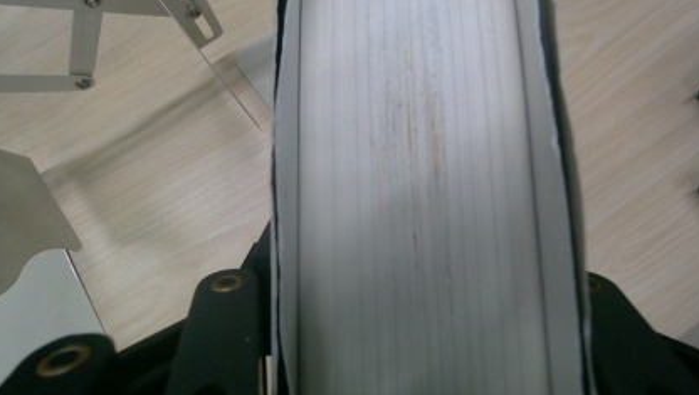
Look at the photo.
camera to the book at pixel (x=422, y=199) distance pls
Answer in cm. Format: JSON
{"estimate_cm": 6.5}
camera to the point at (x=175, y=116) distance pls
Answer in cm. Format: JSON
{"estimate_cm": 27.7}
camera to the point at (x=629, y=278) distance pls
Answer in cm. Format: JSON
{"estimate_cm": 29.1}
